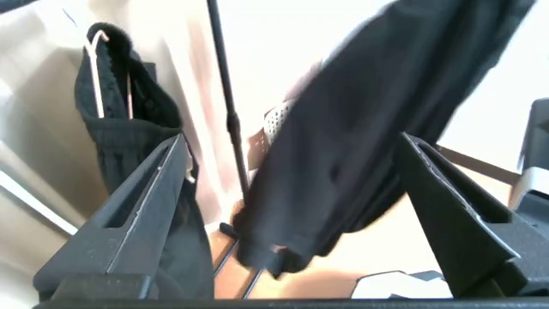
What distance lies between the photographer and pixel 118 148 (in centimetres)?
27.4

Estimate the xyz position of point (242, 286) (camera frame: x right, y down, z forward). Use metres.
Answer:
(-0.131, 0.571, 1.204)

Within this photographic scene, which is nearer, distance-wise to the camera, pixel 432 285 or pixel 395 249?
pixel 432 285

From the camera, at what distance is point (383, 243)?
52.34 inches

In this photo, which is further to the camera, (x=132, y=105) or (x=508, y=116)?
(x=508, y=116)

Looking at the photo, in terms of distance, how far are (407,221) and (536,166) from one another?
40.28 inches

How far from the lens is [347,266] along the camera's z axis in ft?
4.158

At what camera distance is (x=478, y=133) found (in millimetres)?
1385

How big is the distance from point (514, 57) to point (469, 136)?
436mm

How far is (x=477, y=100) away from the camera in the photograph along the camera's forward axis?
129.0 cm

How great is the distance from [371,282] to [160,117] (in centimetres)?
85.4

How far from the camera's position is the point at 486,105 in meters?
1.276

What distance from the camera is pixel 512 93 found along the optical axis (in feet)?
3.896

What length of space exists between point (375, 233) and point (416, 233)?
198 millimetres

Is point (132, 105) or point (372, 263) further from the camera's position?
point (372, 263)

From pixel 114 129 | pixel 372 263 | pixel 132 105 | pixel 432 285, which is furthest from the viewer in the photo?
pixel 372 263

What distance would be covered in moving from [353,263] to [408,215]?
0.392 metres

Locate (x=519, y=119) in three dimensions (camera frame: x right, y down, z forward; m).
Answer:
(1.109, -0.157, 1.239)

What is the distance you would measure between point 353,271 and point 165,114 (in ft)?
3.717

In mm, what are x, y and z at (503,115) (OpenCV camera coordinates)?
(1062, -180, 1265)

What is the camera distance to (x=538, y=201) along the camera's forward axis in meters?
0.419

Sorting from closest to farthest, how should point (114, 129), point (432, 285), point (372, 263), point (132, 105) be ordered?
point (114, 129), point (132, 105), point (432, 285), point (372, 263)

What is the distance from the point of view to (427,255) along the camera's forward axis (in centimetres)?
127.5
